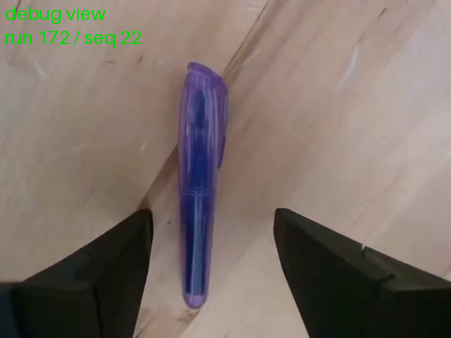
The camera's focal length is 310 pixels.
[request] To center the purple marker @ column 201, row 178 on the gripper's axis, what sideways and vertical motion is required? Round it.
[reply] Left: 1 cm / up: 2 cm.
